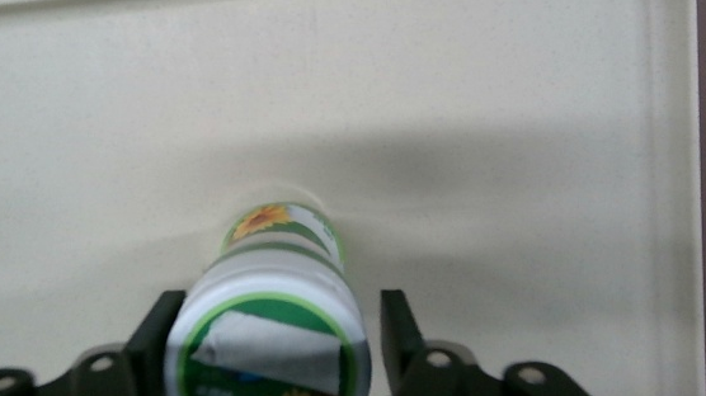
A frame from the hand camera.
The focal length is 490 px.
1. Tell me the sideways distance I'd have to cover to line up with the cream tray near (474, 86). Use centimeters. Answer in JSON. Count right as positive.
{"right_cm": 7.5}
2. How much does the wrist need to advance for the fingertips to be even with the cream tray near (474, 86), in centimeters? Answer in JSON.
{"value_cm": 5.7}
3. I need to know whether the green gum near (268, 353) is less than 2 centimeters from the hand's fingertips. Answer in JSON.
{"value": false}
